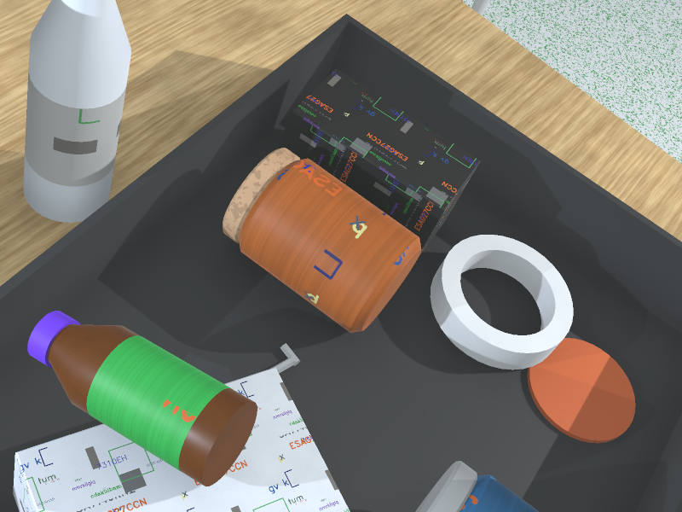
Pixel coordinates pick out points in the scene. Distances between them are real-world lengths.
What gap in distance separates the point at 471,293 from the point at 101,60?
0.330 meters

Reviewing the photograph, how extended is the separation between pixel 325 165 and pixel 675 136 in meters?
1.893

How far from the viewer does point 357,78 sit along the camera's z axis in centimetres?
81.2

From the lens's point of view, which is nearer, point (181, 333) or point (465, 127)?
point (181, 333)

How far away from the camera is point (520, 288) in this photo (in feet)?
2.503

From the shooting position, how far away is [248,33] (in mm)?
852

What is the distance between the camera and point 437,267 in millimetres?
751

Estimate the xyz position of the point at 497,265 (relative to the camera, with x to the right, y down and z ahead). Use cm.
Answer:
(12.2, 0.8, 75.7)

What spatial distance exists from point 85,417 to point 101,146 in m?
0.174

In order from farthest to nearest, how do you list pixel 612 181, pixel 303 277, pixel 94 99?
pixel 612 181 → pixel 303 277 → pixel 94 99

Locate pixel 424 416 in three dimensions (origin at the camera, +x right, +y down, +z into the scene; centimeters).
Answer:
(5.8, 11.0, 66.8)

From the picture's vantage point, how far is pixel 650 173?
0.896m

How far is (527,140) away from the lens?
2.486 feet

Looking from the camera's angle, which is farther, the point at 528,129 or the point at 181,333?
the point at 528,129

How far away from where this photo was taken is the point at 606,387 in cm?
72.3

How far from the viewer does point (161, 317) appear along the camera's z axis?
655mm

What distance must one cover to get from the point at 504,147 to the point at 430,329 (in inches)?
6.48
